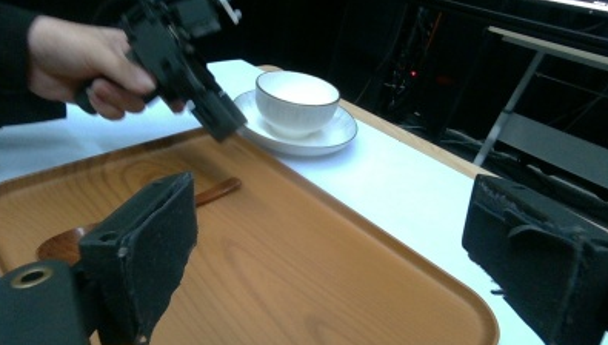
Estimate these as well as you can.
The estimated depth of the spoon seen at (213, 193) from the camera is 0.336 metres.
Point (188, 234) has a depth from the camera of 0.083 metres.
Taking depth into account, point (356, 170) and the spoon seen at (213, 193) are 0.194 metres apart.
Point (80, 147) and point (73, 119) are 0.068 metres apart.
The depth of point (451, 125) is 1.856 metres.
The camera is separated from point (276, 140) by 0.414 metres.
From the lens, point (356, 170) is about 0.442 metres away.
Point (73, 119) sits 0.408 metres from the camera.
